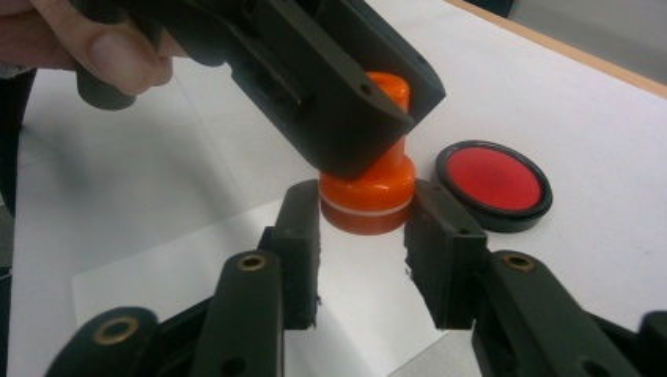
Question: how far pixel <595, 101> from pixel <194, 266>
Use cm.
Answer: It comes to 35 centimeters.

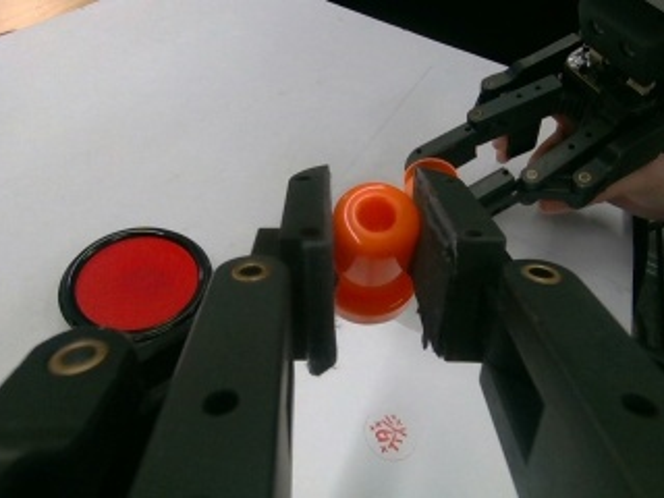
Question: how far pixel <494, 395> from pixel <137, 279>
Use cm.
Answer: It comes to 19 centimeters.

